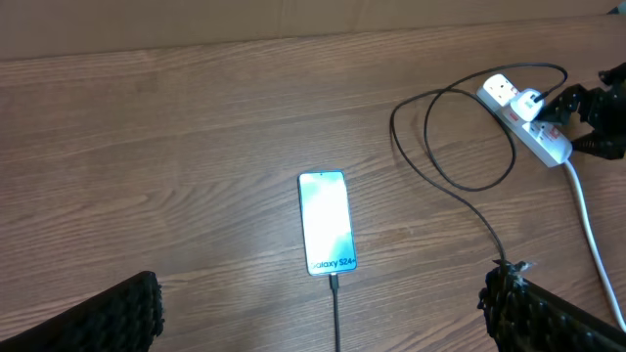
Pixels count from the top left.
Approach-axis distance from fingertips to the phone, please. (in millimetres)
I'd say 340 mm.

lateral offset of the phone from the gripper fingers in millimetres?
Something like 20 mm right.

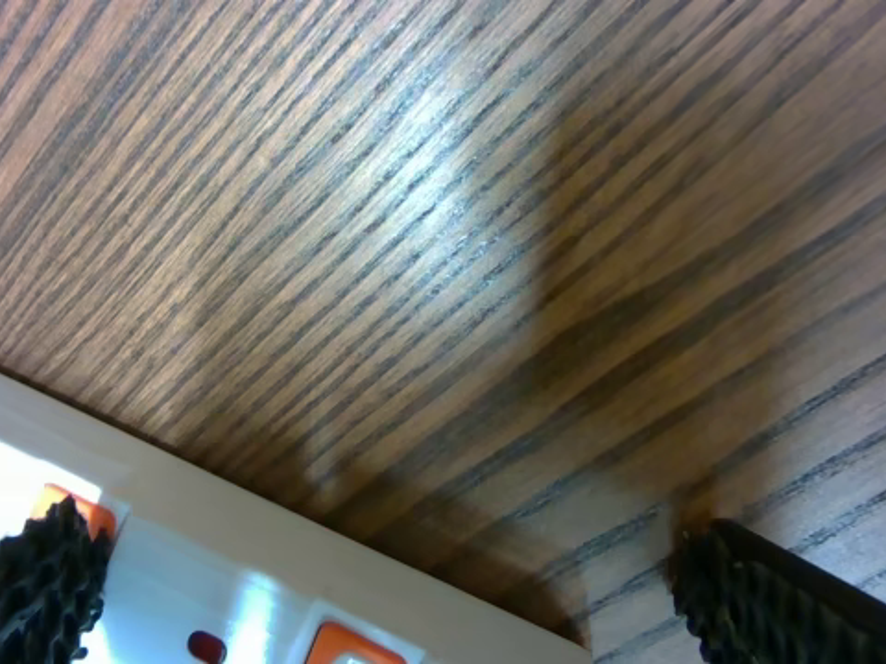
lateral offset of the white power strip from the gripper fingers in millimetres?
Something like 28 mm left.

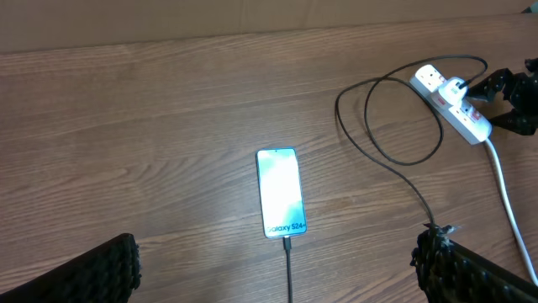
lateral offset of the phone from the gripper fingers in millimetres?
Something like 17 mm right.

